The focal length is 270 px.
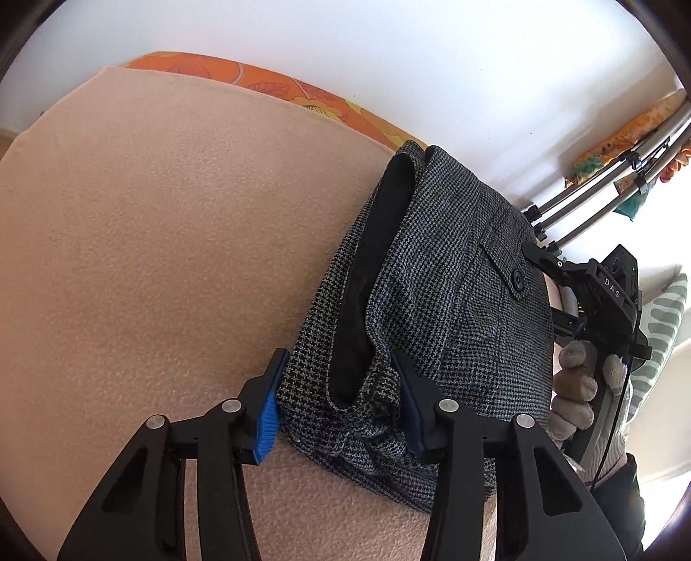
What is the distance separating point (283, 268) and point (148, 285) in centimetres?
7.6

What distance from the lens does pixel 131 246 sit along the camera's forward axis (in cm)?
11.1

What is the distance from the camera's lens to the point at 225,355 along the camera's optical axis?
114 mm

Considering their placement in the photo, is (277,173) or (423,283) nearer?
(423,283)

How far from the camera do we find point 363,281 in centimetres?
11.9

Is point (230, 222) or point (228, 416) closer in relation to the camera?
point (228, 416)

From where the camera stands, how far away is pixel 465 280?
13.7 centimetres

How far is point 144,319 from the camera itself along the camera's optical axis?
10.2 cm

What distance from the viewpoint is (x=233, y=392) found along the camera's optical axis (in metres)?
0.109

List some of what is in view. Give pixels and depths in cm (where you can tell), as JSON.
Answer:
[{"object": "peach-pink blanket", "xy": [164, 242], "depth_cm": 12.1}, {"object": "folded pants", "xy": [436, 310], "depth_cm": 12.0}, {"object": "plain white wall", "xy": [388, 65], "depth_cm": 23.4}, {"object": "orange leaf-print sheet", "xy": [267, 83], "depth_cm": 23.5}, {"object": "striped green-and-white cushion", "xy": [660, 319]}]

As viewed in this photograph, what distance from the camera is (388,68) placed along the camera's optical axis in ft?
0.782

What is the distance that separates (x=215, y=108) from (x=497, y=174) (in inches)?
15.00

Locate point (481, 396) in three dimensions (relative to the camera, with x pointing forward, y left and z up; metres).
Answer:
(0.115, -0.073, -0.057)

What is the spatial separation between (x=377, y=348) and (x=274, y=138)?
0.607 feet

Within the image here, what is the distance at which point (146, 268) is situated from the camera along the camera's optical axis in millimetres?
111

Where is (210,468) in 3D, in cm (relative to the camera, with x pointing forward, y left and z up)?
(4.9, 3.3, -4.6)

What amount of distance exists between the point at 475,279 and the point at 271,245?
0.121m
